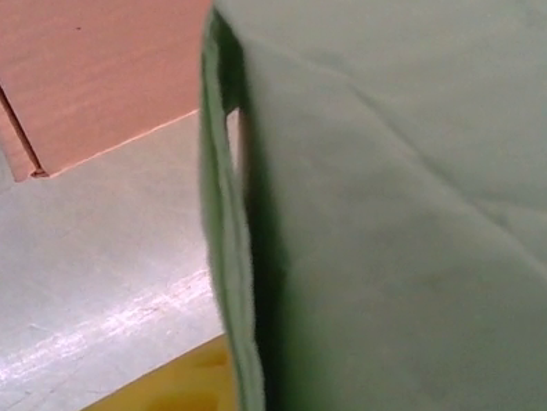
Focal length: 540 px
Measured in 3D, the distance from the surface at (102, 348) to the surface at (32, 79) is 13 centimeters.
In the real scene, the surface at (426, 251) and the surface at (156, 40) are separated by 13 centimeters, point to point.
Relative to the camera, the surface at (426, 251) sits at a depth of 6 centimeters.
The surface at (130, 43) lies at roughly 16 centimeters from the camera.
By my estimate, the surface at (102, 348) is 24 centimeters from the camera.
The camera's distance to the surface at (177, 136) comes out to 23 centimeters.
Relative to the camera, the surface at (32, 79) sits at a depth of 16 centimeters.
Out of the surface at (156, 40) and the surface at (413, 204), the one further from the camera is the surface at (156, 40).
